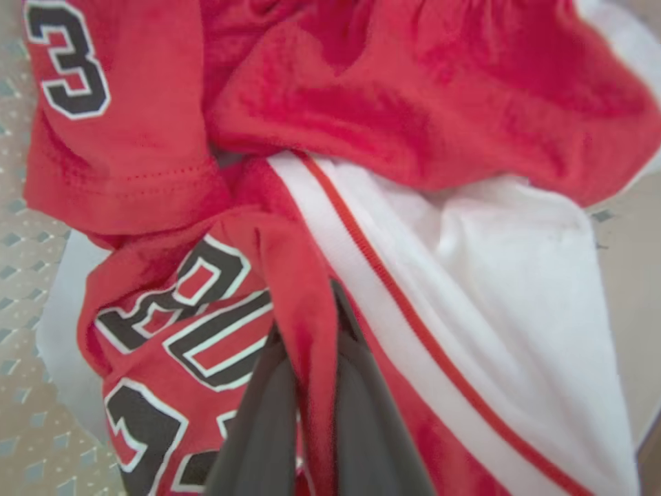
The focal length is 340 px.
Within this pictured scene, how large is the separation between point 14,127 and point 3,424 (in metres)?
0.109

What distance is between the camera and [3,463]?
10.4 centimetres

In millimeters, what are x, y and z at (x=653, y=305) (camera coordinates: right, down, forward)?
(108, 19, 113)

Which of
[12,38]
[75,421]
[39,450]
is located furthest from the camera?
[75,421]

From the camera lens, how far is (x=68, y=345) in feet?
0.451

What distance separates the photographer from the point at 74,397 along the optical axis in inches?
5.49

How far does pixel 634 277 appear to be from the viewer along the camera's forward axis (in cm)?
12.1

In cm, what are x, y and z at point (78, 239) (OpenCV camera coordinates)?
(-11.1, -0.4, 13.9)

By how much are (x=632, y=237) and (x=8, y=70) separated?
21.6cm

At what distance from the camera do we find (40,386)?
0.425ft

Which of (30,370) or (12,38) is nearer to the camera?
(12,38)

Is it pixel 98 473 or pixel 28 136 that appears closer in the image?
pixel 28 136

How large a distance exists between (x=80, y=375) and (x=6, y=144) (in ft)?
0.331

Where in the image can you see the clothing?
[348, 89]

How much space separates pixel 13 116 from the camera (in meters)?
0.099

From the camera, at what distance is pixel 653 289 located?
0.377ft

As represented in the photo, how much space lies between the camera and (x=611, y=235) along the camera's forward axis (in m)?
0.131
